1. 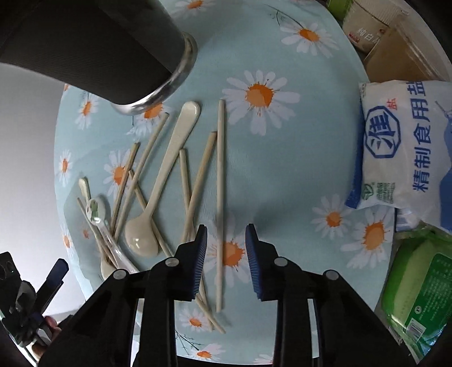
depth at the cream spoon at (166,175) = 0.145 m
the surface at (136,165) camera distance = 0.154 m
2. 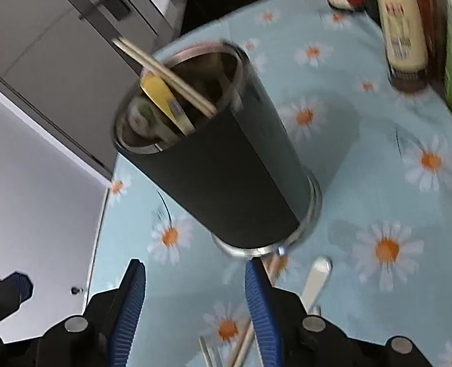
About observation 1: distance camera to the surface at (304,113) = 0.119 m
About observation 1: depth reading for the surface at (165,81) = 0.133 m
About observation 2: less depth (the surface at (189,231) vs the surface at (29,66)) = The surface at (189,231)
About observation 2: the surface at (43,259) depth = 1.352 m
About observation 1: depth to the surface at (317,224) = 0.122 m
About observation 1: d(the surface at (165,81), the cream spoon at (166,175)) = 0.089 m
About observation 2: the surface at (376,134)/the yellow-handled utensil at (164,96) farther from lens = The surface at (376,134)
